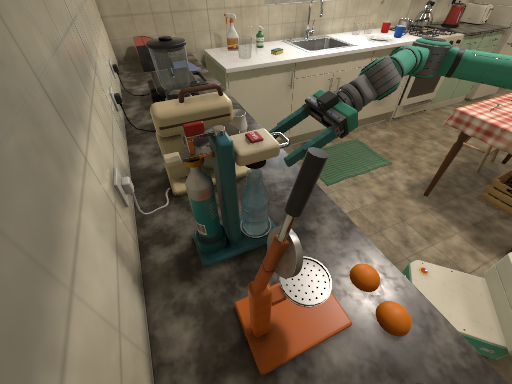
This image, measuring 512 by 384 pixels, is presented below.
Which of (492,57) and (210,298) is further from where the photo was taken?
(492,57)

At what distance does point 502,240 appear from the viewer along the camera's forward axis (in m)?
1.75

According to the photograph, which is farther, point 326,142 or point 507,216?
point 507,216

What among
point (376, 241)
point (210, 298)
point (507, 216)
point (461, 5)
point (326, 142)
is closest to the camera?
point (326, 142)

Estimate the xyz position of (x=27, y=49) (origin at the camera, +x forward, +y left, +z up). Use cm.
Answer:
(37.8, 35.5, 22.1)

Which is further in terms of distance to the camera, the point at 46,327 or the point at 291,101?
the point at 291,101

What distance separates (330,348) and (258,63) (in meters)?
1.92

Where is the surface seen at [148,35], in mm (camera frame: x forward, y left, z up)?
(1987, 877, 1277)

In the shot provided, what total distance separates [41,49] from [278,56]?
6.228 ft

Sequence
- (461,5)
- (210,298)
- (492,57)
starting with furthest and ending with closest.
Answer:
(461,5), (492,57), (210,298)

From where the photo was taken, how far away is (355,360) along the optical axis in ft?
1.59

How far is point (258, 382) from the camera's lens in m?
0.46

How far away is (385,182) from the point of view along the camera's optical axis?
223.0cm

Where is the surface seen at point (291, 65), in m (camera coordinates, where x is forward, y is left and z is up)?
(2.039, -0.297, 1.059)

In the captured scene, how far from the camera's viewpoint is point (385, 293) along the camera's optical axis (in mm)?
582

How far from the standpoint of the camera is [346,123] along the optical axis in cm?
50.6

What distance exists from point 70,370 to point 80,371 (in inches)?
0.77

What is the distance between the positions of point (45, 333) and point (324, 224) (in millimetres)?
651

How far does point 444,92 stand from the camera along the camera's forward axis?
10.307 ft

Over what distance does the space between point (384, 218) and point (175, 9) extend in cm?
235.6

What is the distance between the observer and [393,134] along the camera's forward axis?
2.84 metres

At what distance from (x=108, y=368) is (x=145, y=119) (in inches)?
46.14

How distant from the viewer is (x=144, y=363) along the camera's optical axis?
1.487 feet
